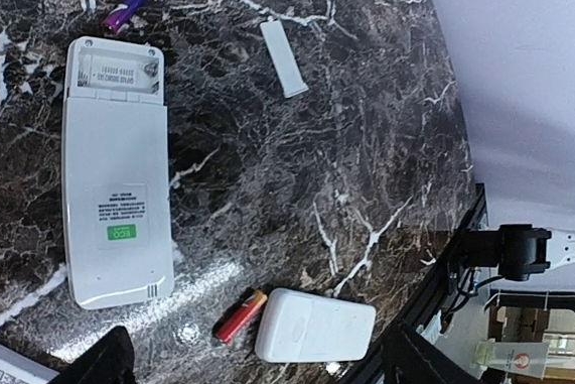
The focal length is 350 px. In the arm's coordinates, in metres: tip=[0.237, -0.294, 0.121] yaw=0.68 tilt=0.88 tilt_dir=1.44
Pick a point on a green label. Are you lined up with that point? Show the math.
Green label: pixel (126, 231)
Spot straight below the gripper: (142, 290)
Offset right in the image: about -0.007 m
Offset up in the image: about 0.030 m
Image right, in the arm's axes = (cos(yaw), sin(yaw)) = (cos(0.68), sin(0.68)) = (0.778, 0.629)
Image up, in the arm's axes = (-sin(yaw), cos(yaw)) = (-0.629, 0.778)
Move = offset right * image right + offset up * image up = -0.007 * (0.778, 0.629) + 0.030 * (-0.629, 0.778) = (-0.024, 0.019) m
Target = tip + move = (0.237, -0.294) + (-0.024, 0.019) = (0.213, -0.275) m
Length of the move = sqrt((-0.024)^2 + 0.019^2) = 0.031 m
Lined up (within 0.02 m)? 0.031 >= 0.02, so no
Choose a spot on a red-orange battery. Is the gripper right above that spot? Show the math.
Red-orange battery: pixel (252, 305)
Spot straight below the gripper: (142, 290)
Offset right in the image: about 0.078 m
Offset up in the image: about -0.022 m
Image right, in the arm's axes = (cos(yaw), sin(yaw)) = (cos(0.68), sin(0.68)) = (0.778, 0.629)
Image up, in the arm's axes = (-sin(yaw), cos(yaw)) = (-0.629, 0.778)
Move = offset right * image right + offset up * image up = 0.078 * (0.778, 0.629) + (-0.022) * (-0.629, 0.778) = (0.075, 0.032) m
Target = tip + move = (0.237, -0.294) + (0.075, 0.032) = (0.312, -0.262) m
Length of the move = sqrt(0.075^2 + 0.032^2) = 0.082 m
Lined up (within 0.02 m)? 0.082 >= 0.02, so no
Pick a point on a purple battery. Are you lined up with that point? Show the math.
Purple battery: pixel (122, 13)
Spot straight below the gripper: (142, 290)
Offset right in the image: about -0.016 m
Offset up in the image: about 0.148 m
Image right, in the arm's axes = (cos(yaw), sin(yaw)) = (cos(0.68), sin(0.68)) = (0.778, 0.629)
Image up, in the arm's axes = (-sin(yaw), cos(yaw)) = (-0.629, 0.778)
Move = offset right * image right + offset up * image up = -0.016 * (0.778, 0.629) + 0.148 * (-0.629, 0.778) = (-0.106, 0.105) m
Target = tip + move = (0.237, -0.294) + (-0.106, 0.105) = (0.131, -0.189) m
Length of the move = sqrt((-0.106)^2 + 0.105^2) = 0.149 m
Lined up (within 0.02 m)? 0.149 >= 0.02, so no
